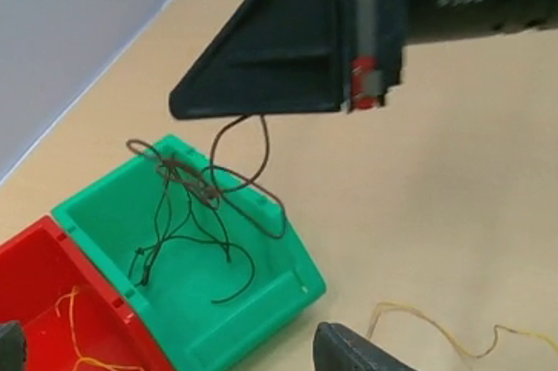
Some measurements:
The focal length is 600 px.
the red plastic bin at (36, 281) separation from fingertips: 35.6 centimetres.
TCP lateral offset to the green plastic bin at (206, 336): Right: 1.6 centimetres.
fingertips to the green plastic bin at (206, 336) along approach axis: 13.2 centimetres.
